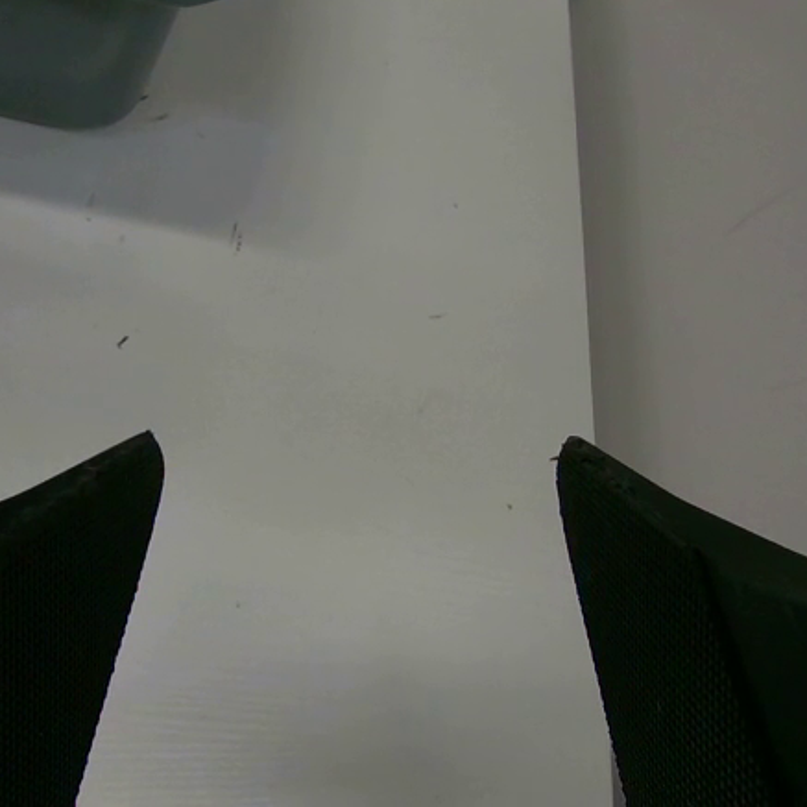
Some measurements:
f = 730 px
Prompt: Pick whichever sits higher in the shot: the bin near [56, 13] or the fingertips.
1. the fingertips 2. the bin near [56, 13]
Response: 2

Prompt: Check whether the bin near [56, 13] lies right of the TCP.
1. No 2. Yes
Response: 1

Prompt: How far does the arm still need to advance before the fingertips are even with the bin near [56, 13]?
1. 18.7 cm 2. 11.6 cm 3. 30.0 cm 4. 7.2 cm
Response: 1

